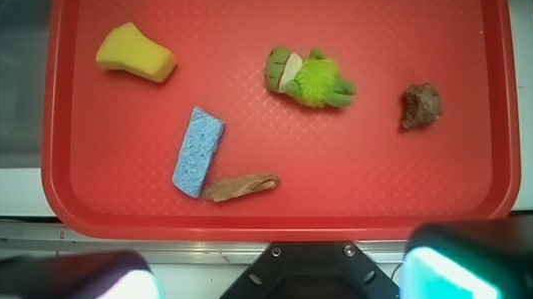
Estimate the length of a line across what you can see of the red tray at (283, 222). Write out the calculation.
Physical size ~ 40.5 cm
Opposite edges: (47, 75), (513, 75)
Size in pixels = 513 - 47 = 466 px
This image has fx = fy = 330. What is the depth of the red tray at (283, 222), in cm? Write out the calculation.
Distance from the camera = focal length * physical size / size in pixels = 330 * 40.5 / 466 = 28.7 cm
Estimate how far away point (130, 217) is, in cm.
27.4
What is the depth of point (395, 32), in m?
0.29
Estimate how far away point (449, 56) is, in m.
0.29
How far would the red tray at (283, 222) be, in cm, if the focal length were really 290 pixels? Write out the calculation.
Distance from the camera = focal length * physical size / size in pixels = 290 * 40.5 / 466 = 25.2 cm
